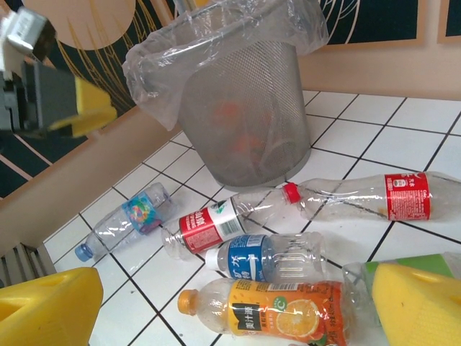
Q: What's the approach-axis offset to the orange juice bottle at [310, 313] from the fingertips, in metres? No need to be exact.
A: 0.12 m
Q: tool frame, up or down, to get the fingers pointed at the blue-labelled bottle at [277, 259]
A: down
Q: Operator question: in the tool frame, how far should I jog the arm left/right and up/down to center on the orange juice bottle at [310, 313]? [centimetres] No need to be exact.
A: 8 cm to the right, 18 cm down
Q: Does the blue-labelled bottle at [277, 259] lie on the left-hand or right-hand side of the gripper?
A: right
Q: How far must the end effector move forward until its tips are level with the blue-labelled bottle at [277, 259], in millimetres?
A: 209 mm
